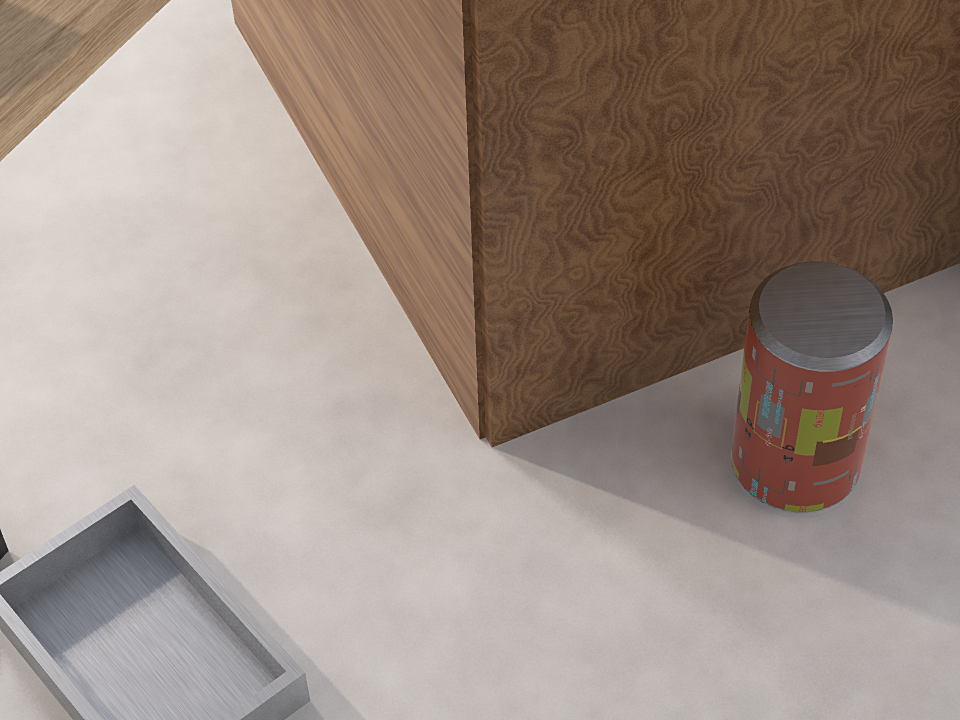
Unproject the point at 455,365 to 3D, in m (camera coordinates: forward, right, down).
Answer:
(1.002, -0.013, 0.003)

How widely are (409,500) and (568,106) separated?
9.58 inches

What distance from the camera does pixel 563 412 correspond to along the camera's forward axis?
1.012 m

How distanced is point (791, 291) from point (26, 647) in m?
0.393

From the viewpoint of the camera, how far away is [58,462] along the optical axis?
3.305ft

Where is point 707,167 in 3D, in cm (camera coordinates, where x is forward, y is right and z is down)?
(91.6, 10.7, -9.0)

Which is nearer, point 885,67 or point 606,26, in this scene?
point 606,26

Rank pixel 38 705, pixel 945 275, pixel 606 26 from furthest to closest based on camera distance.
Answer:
pixel 945 275 → pixel 38 705 → pixel 606 26

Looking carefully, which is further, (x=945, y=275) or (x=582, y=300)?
(x=945, y=275)

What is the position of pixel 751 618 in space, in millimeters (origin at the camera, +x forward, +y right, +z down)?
(939, 131, 125)

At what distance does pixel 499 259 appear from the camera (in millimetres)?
897

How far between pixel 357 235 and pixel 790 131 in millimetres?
283

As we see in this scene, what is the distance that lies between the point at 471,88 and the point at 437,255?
153mm

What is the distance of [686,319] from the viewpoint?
1000 millimetres

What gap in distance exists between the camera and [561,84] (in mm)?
830

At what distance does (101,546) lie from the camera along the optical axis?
96.7 cm

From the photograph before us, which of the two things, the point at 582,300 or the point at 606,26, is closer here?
the point at 606,26

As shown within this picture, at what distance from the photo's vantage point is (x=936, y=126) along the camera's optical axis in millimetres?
974

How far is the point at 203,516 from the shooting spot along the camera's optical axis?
98.4 cm

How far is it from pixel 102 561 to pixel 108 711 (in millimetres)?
84

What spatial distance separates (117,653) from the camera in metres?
0.932

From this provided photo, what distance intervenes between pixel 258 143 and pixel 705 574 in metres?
0.388

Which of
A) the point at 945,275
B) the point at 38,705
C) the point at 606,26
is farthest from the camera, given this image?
the point at 945,275
